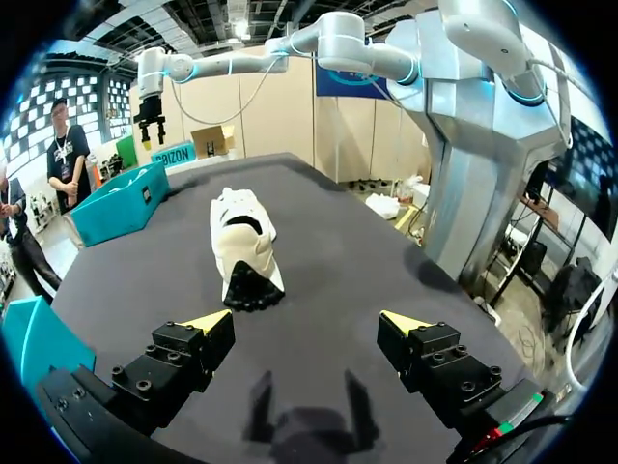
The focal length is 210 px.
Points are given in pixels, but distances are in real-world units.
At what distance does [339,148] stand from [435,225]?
79.47 inches

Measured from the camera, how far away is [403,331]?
81 mm

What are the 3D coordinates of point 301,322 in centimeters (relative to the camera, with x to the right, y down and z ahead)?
(-0.7, 11.4, 25.4)

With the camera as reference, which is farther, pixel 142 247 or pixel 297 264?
pixel 142 247

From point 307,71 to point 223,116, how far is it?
1053mm

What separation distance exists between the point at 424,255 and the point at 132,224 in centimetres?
75.3

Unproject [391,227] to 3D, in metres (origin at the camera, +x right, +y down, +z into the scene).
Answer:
(0.193, -0.020, 0.442)

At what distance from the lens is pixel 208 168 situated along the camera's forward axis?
0.952 m

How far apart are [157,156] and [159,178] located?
42.37 inches

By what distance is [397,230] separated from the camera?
1.421 feet

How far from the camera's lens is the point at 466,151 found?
407mm

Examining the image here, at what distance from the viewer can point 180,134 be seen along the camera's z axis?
1840 mm

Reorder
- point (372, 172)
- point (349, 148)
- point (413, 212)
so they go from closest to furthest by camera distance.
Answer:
1. point (413, 212)
2. point (349, 148)
3. point (372, 172)

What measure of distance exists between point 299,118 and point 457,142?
1.983 metres

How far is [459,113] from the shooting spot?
0.310 meters

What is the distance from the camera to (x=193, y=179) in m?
0.819

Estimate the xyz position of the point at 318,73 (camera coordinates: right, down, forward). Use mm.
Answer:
(105, -1587, 1533)

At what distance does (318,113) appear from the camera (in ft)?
6.627

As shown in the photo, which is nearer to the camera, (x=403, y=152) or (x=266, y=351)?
(x=266, y=351)

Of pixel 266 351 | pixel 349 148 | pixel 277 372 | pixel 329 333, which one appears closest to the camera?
pixel 277 372

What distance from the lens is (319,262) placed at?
353 mm

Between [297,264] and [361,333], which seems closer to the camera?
[361,333]

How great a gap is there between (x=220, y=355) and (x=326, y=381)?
0.152 meters
